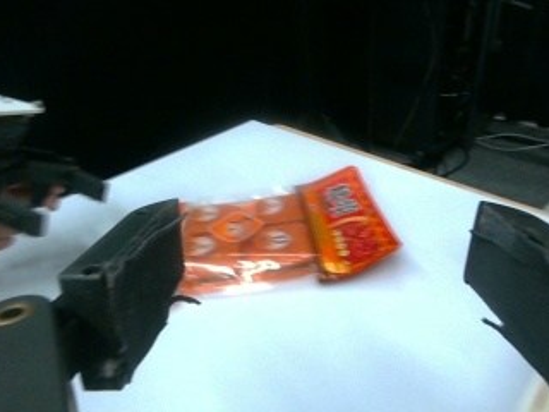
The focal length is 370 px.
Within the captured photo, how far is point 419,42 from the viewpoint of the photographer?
138.0 centimetres

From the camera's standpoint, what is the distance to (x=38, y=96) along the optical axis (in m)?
1.05

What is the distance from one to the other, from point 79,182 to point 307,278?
0.865 ft

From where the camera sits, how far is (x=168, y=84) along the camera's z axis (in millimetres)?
1297

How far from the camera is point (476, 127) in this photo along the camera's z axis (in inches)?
65.35

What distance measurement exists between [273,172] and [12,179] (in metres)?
0.33

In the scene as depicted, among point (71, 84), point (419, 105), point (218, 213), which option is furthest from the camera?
point (419, 105)

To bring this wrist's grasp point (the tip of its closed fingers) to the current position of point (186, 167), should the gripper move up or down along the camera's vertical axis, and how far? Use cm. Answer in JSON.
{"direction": "up", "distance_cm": 7.1}

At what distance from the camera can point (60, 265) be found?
0.44 m

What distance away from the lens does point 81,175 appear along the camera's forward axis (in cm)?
40.7

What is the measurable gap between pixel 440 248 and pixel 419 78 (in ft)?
4.30

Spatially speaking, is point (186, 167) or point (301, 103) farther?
point (301, 103)

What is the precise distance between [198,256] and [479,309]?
0.27 metres

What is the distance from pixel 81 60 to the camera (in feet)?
3.58

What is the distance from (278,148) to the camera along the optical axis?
0.64 metres

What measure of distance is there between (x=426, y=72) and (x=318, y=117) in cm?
48.8

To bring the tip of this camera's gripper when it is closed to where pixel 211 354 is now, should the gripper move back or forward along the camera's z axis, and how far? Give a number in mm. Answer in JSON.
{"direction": "forward", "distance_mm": 204}

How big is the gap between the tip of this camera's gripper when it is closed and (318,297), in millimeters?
255

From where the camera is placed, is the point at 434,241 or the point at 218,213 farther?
the point at 218,213

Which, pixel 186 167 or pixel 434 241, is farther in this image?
pixel 186 167

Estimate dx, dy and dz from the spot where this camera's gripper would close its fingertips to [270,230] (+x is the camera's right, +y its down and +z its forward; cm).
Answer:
(-1.7, 2.1, 30.3)

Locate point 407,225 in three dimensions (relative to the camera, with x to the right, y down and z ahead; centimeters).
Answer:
(15.3, 2.3, 42.3)

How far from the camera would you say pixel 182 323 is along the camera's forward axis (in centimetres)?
34.9

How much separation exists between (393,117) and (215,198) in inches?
51.88

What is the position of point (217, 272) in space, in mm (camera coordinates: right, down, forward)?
(-57, 66, 374)

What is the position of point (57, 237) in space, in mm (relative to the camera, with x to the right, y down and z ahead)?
(-283, 42, 496)

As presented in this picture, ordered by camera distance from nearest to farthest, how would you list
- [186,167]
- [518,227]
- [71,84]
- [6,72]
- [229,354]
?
[518,227], [229,354], [186,167], [6,72], [71,84]
